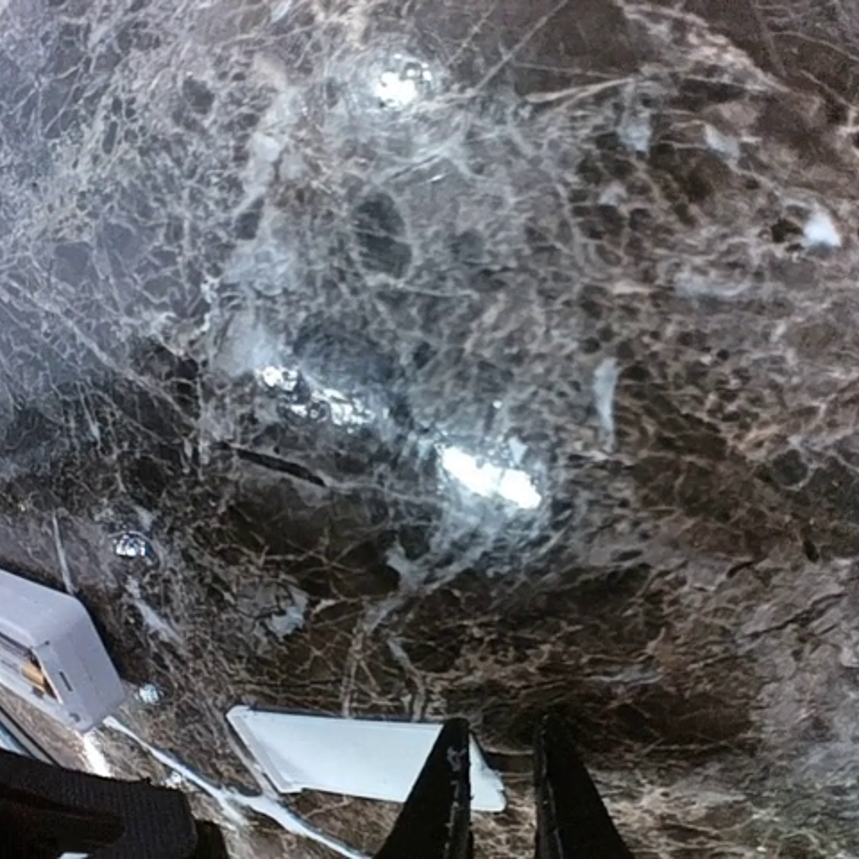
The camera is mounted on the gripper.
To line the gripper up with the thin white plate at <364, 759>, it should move 2.9 centimeters left and 2.3 centimeters down.
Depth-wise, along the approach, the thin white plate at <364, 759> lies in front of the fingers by 1.1 centimeters.
